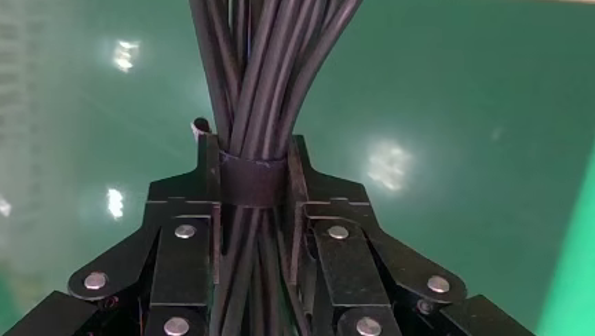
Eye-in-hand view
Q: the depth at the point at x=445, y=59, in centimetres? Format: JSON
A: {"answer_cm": 52}
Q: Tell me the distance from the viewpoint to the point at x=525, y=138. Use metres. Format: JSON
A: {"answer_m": 0.49}
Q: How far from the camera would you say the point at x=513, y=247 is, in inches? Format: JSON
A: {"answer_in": 20}
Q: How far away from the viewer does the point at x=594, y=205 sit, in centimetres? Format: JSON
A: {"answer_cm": 46}
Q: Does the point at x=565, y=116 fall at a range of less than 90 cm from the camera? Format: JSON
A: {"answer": true}
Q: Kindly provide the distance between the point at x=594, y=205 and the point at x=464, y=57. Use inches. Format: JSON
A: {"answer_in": 6}
